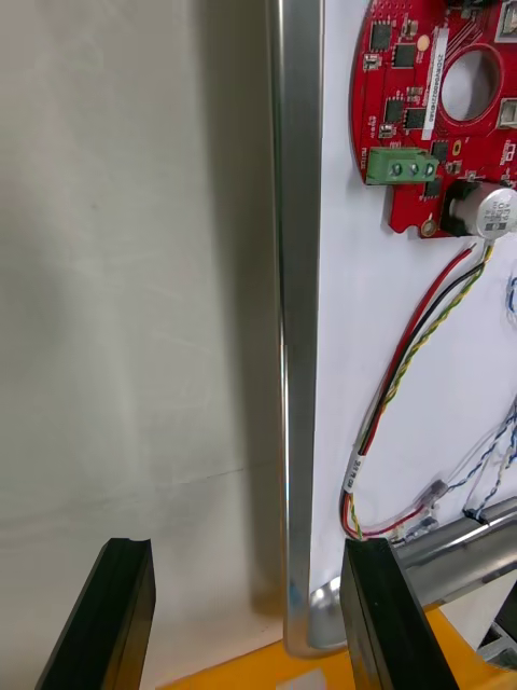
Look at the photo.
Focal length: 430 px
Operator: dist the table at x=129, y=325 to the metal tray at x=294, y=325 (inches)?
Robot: 2.0
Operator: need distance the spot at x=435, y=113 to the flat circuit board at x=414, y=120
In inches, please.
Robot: 0.3
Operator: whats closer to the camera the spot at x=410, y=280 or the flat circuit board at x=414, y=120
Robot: flat circuit board at x=414, y=120
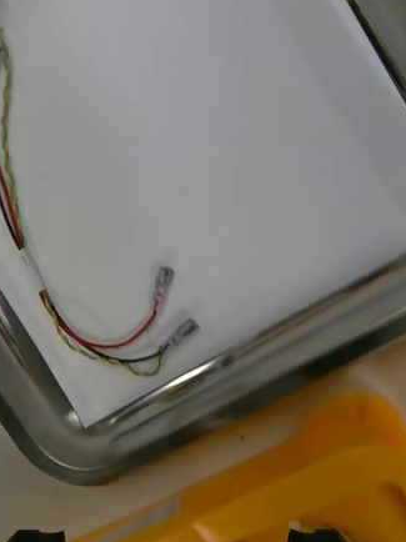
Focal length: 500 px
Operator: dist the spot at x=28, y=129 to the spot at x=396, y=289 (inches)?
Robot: 7.3
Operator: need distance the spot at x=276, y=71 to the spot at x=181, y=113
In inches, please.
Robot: 1.8
